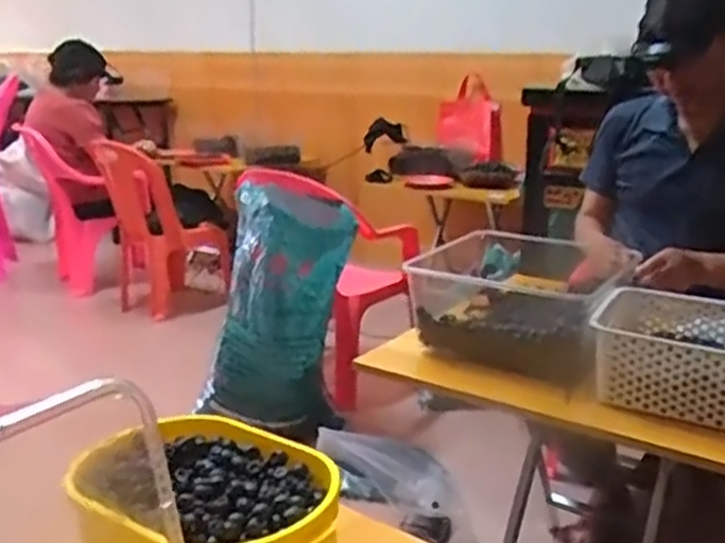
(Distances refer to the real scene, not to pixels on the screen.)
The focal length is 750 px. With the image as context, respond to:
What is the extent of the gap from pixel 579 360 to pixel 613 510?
1.775 feet

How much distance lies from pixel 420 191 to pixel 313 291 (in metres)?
1.11

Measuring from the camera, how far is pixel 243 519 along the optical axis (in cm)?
60.0

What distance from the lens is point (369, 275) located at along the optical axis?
254.2 centimetres

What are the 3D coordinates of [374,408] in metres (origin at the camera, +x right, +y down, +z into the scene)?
(0.032, 0.367, 2.008)

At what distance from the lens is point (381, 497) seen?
79.37 inches

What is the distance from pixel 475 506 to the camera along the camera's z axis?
2036mm

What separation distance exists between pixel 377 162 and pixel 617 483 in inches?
65.75

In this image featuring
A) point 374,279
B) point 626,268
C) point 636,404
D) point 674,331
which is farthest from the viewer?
point 374,279

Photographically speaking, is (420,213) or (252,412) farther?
(420,213)

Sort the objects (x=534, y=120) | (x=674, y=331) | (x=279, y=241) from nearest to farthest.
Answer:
(x=674, y=331), (x=279, y=241), (x=534, y=120)

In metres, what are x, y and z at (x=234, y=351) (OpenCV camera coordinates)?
(-0.305, 0.191, 1.814)

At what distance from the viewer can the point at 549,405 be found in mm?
987

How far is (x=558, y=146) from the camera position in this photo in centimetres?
199.1

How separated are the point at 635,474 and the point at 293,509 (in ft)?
3.69

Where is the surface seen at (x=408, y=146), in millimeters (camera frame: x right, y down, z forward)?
(178, -486, 2920)

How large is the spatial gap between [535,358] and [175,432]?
0.57 metres

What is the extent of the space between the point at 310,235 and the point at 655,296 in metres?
0.84

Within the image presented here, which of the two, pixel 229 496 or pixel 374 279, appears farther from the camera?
pixel 374 279

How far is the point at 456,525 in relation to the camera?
203.2 centimetres

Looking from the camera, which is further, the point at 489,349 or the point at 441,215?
the point at 441,215

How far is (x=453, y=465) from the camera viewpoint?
2.01m

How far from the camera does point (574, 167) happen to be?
1.94 metres
